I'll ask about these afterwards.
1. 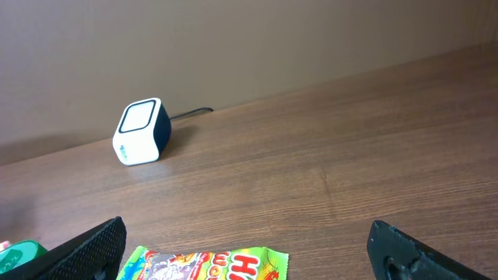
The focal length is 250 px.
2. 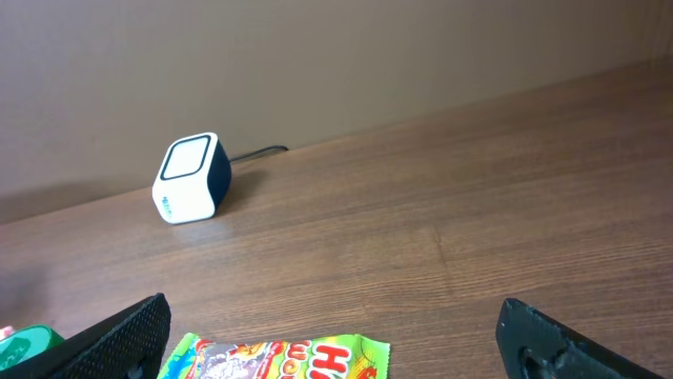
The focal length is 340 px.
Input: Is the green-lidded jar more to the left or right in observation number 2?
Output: Left
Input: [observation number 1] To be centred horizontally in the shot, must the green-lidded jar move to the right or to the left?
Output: Right
